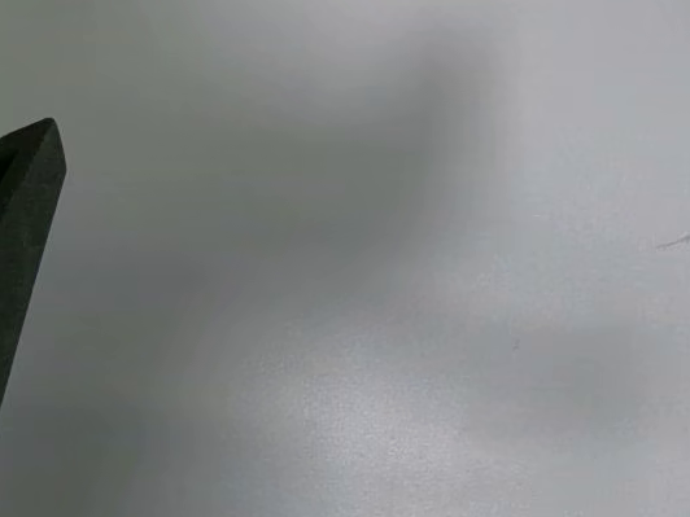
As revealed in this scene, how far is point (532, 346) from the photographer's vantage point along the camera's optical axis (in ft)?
0.705

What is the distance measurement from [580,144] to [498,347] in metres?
0.055

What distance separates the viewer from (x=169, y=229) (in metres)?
0.203

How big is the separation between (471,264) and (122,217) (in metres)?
0.087

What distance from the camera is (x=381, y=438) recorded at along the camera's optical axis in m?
0.212

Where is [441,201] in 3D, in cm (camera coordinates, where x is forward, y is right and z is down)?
(21.1, 2.4, -1.4)

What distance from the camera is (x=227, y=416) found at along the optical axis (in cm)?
20.7

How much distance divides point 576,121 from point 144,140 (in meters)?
0.108

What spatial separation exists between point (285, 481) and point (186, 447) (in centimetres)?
2.6

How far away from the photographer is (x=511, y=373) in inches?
8.45

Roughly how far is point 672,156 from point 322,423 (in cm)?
11.2

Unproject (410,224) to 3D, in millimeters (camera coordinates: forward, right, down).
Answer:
(210, 16, -9)

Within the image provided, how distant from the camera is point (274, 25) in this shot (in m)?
0.204

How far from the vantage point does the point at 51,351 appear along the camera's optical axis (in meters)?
0.201

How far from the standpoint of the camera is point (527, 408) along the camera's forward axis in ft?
0.707

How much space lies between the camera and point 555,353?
21.6 centimetres

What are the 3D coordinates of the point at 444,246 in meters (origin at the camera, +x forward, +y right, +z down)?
(0.211, 0.024, -0.003)
